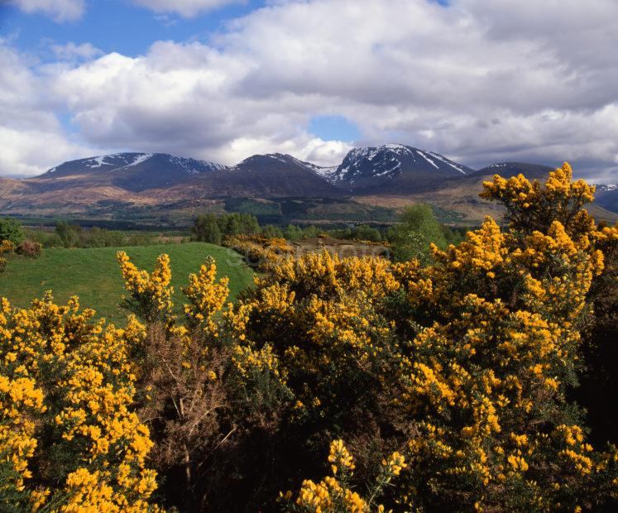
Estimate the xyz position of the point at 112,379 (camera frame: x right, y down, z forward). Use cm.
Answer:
(-471, 294, 859)

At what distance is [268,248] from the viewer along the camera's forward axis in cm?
5156

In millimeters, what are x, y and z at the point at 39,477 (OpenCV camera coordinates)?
(-4729, 3881, 6297)

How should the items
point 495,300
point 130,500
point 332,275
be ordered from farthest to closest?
point 332,275
point 495,300
point 130,500

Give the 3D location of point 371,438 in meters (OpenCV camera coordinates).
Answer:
(1.28, 3.75, 7.39)

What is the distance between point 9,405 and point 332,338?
661 centimetres

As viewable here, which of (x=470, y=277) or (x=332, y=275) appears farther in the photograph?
(x=332, y=275)

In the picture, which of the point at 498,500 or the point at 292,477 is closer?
the point at 498,500

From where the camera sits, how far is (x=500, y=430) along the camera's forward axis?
20.8 ft

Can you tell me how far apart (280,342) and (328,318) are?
9.29 ft

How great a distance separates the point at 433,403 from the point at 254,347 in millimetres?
6455

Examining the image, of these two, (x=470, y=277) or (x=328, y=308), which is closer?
(x=470, y=277)

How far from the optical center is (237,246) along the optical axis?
187 ft

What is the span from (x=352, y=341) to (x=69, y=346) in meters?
9.01

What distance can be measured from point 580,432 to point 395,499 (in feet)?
12.8

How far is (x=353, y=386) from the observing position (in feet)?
28.7

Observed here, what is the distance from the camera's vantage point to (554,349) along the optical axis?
278 inches

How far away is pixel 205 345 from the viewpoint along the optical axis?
10.6 meters

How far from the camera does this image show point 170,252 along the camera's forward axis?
4462cm

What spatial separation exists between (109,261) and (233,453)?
37135 millimetres

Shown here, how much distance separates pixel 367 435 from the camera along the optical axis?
7.64m

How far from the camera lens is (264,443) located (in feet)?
29.9

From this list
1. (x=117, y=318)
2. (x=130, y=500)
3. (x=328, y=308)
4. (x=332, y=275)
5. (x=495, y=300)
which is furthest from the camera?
(x=117, y=318)
